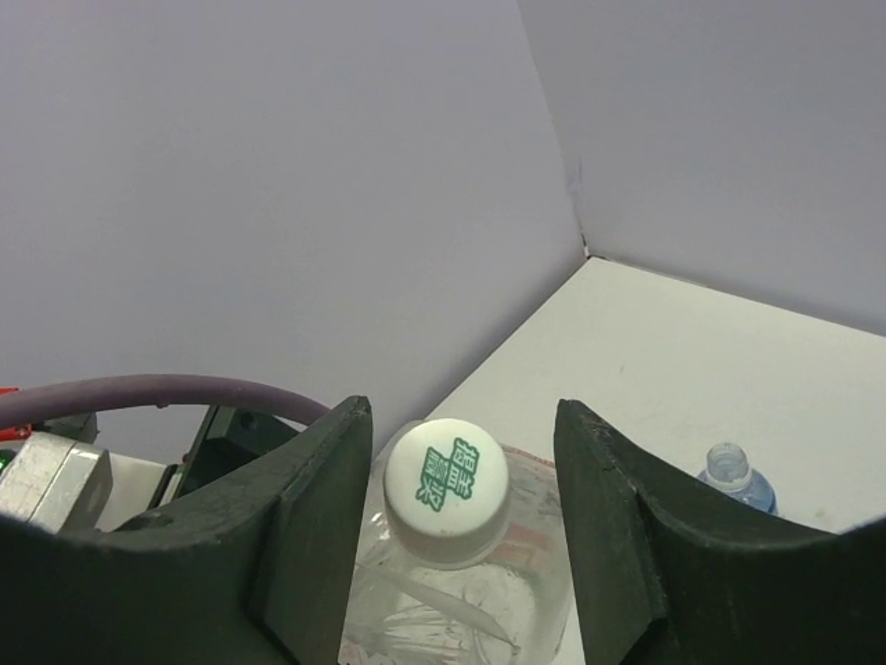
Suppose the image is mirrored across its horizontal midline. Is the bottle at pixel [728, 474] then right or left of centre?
Right.
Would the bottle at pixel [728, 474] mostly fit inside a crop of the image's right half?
Yes.
